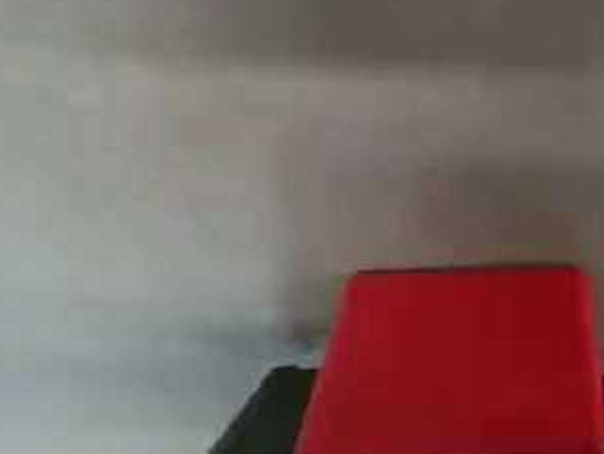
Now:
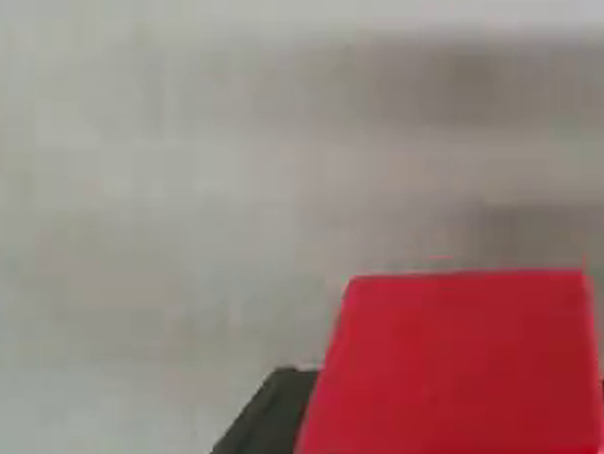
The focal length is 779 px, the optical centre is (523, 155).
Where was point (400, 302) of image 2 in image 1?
moved
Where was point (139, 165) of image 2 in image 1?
out of view
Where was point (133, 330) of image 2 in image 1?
out of view
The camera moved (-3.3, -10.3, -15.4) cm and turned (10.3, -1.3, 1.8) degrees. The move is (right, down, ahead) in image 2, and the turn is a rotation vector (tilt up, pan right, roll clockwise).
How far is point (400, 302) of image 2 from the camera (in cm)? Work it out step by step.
In image 1: it moved, so can't triangulate
Estimated depth ≈ 14.6 cm
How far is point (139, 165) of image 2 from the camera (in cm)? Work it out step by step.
In image 1: out of view, so can't triangulate
Estimated depth ≈ 25.9 cm
